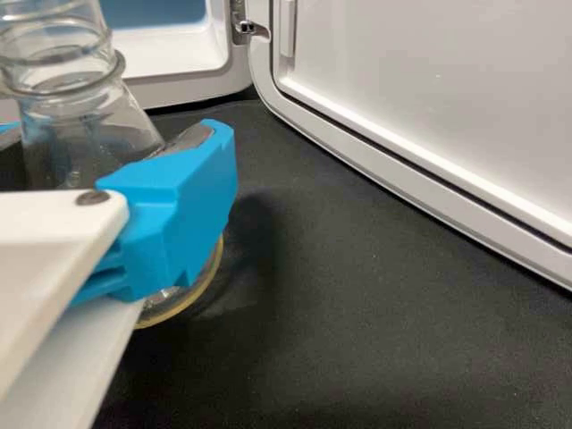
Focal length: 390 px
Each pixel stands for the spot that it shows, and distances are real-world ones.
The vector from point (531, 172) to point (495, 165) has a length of 1.5 cm.
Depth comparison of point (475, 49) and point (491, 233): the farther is point (491, 233).
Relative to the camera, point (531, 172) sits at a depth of 17.1 cm.
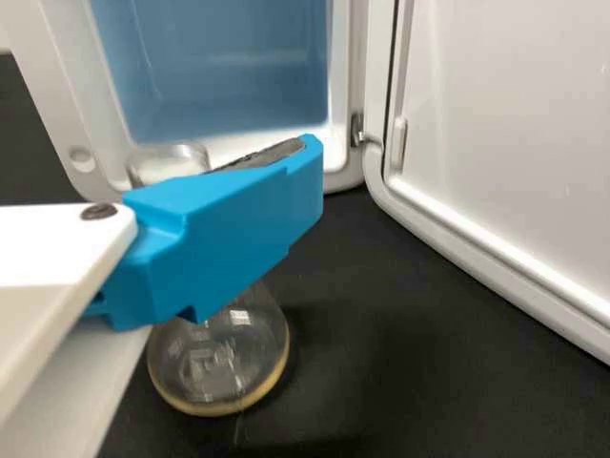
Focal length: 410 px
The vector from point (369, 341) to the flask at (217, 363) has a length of 9.5 cm.
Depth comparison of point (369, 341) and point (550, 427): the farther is point (369, 341).
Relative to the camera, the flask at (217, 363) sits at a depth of 23.0 cm.
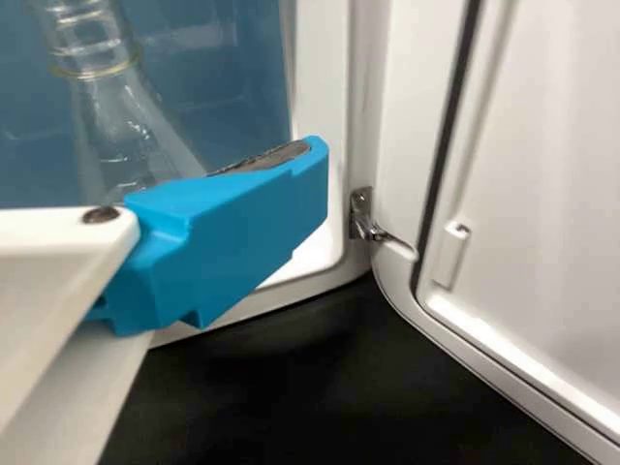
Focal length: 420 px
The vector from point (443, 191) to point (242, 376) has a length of 14.3 cm.
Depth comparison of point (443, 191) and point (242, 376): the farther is point (242, 376).
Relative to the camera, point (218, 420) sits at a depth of 21.2 cm.
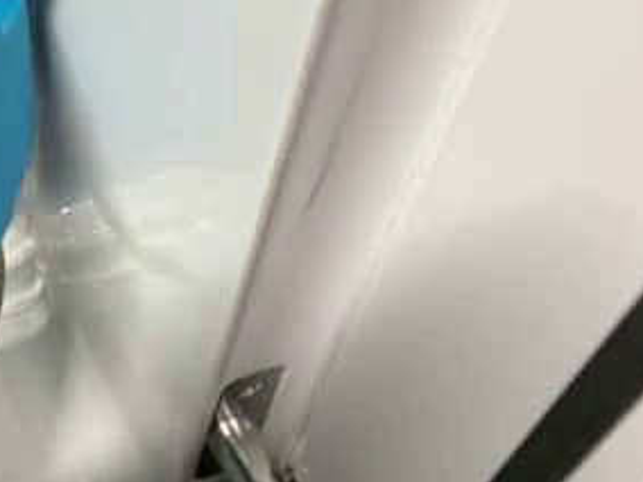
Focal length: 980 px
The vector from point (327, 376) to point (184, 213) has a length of 3.2 cm.
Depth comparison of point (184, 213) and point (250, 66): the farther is point (184, 213).
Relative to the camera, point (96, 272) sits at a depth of 18.5 cm.
